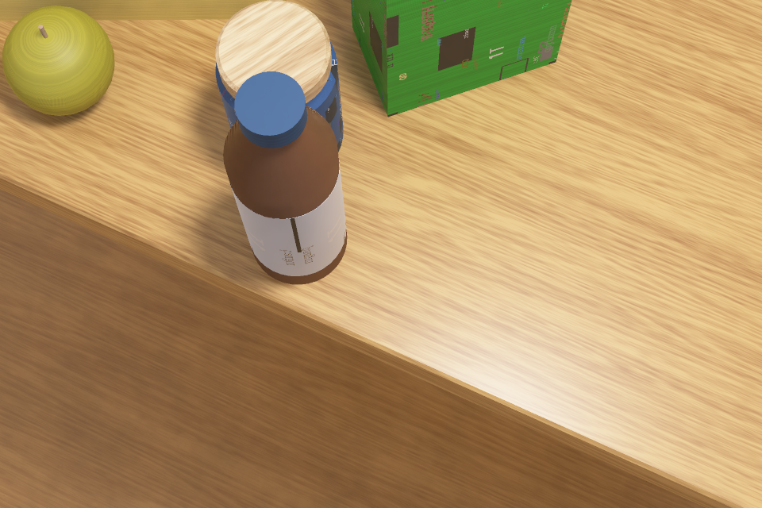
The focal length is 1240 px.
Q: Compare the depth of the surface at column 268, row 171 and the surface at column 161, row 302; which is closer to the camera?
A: the surface at column 268, row 171
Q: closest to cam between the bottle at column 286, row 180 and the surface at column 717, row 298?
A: the bottle at column 286, row 180
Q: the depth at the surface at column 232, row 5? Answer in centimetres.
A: 71.5 cm
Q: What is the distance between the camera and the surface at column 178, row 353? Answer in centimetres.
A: 151.1 cm
